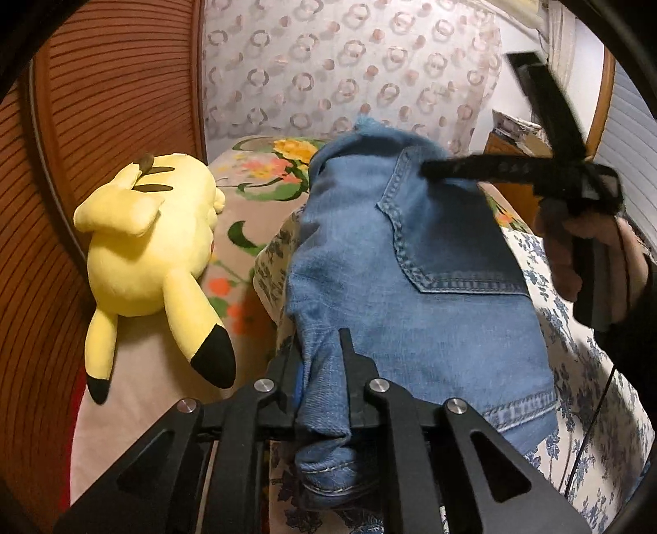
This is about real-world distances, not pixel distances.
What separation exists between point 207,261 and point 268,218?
242mm

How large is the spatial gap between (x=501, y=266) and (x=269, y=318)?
1.162 ft

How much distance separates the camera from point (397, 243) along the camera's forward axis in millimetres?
147

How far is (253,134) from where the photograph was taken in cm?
168.1

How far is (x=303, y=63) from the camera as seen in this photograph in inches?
50.60

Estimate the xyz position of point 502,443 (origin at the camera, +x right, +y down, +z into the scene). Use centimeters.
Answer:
(5.0, 4.6, 4.5)

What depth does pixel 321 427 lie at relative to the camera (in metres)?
0.06

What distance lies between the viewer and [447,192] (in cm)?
16.3

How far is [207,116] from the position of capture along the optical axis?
5.013 feet

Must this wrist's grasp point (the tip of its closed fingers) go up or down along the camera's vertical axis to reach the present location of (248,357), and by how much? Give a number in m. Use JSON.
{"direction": "down", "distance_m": 0.090}

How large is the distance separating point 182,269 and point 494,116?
244.2 cm

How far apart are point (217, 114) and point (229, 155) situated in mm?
1059

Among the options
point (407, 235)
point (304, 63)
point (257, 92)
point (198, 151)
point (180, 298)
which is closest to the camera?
point (407, 235)

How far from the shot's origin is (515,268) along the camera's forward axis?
14.7 cm

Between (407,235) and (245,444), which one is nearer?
(245,444)

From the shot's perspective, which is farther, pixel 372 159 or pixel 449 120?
pixel 449 120

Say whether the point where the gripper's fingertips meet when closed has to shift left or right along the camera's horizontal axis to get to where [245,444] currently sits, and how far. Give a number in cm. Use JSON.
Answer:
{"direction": "left", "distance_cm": 1.9}

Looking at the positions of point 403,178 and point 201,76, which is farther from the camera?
point 201,76

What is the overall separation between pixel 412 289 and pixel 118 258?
0.34 meters

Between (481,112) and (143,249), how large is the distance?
237.5 centimetres

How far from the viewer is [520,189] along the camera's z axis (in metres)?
1.37

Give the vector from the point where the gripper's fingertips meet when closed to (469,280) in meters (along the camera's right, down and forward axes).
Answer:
(0.095, -0.033, 0.013)

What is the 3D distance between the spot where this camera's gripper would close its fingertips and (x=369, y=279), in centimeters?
4.2

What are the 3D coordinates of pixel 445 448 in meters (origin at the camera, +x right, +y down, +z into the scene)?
(0.035, 0.049, 0.053)

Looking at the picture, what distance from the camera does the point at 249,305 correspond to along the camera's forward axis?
426 millimetres

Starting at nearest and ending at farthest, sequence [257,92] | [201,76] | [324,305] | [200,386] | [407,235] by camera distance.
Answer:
1. [324,305]
2. [407,235]
3. [200,386]
4. [201,76]
5. [257,92]

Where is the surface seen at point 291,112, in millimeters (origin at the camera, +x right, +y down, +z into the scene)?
(-224, -1202, 1569)
